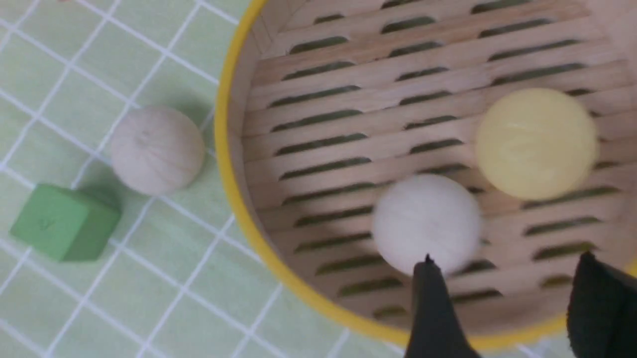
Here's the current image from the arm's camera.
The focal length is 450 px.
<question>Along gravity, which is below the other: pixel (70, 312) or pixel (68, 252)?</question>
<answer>It's pixel (70, 312).</answer>
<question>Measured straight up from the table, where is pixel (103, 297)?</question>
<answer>It's 0 millimetres up.</answer>
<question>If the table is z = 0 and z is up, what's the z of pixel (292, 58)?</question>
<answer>Its height is 36 millimetres.</answer>
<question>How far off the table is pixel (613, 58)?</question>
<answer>Its height is 26 millimetres.</answer>
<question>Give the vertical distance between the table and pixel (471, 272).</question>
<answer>Its height is 28 millimetres.</answer>
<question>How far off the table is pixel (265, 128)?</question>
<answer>Its height is 36 millimetres.</answer>
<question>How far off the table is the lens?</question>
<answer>It's 280 millimetres up.</answer>
